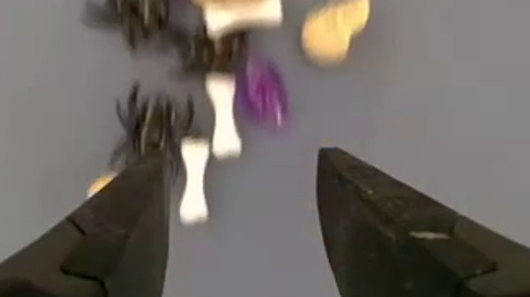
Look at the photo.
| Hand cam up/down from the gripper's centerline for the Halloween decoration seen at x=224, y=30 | up |
